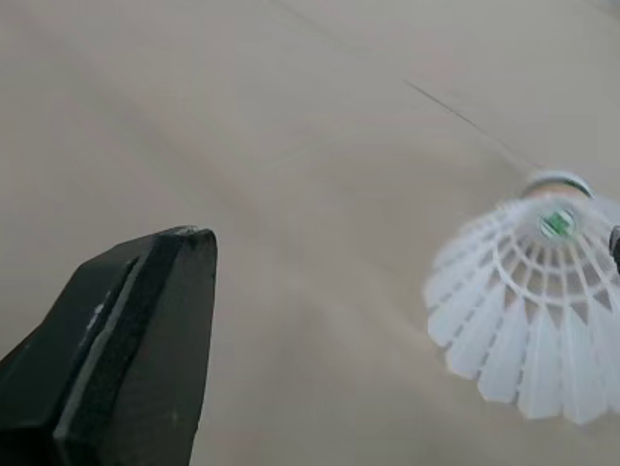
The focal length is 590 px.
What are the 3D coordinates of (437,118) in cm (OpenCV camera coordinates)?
(5.2, -4.7, 23.7)

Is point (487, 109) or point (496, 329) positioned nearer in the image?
point (496, 329)

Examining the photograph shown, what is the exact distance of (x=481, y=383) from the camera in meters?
0.159

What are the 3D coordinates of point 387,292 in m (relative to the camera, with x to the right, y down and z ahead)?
(0.023, 0.017, 0.171)

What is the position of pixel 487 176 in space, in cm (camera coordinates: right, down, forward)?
(6.8, -2.2, 22.0)

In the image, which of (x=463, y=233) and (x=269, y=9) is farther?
(x=269, y=9)

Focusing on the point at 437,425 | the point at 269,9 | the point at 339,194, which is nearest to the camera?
the point at 437,425

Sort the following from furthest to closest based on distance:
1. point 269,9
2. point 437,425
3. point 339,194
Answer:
point 269,9, point 339,194, point 437,425

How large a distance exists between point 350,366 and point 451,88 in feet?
0.502

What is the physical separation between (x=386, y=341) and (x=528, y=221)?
0.212 feet

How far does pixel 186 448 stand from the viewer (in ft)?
0.272

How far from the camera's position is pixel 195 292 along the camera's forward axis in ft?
0.297

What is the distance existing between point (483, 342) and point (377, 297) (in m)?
0.033

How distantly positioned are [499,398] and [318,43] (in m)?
0.161

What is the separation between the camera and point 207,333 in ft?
0.321

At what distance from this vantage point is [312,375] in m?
0.142

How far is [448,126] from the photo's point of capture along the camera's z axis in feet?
0.775

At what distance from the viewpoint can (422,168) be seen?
0.212 m

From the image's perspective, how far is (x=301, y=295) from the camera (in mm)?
161

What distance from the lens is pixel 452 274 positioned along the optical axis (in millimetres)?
181

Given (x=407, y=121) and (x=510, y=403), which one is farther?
(x=407, y=121)

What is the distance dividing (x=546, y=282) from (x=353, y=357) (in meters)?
0.071

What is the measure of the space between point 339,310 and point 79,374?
0.346ft
